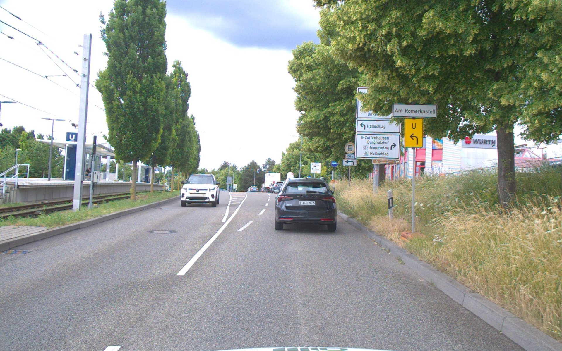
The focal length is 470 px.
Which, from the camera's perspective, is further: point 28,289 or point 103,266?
point 103,266

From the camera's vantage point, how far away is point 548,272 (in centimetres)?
484

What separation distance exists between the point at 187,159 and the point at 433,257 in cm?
4173

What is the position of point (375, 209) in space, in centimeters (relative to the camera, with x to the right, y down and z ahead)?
(279, 108, 1463)

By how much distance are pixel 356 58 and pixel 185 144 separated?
107 ft

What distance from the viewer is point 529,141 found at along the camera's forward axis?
8.30 meters

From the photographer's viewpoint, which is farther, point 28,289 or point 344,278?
point 344,278

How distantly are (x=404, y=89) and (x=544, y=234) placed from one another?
24.8ft

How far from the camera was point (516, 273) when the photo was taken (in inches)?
213

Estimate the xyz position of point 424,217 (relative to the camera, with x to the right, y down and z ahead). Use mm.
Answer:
(3758, 1155, 12785)

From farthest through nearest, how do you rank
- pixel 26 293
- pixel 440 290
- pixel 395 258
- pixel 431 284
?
pixel 395 258
pixel 431 284
pixel 440 290
pixel 26 293

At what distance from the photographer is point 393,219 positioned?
12.1 metres

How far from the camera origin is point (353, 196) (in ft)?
58.6

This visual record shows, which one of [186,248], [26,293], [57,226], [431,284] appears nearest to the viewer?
[26,293]

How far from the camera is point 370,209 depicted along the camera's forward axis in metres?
14.7

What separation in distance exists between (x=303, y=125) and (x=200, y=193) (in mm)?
6204

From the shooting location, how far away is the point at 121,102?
24434mm

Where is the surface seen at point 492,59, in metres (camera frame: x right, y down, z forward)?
(4.78, -2.49, 10.93)

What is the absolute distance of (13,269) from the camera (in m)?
7.40

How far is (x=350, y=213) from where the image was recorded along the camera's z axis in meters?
16.7

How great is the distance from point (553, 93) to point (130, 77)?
20674 mm

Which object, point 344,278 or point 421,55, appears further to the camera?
point 421,55

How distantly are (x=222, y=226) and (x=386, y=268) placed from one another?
713 centimetres
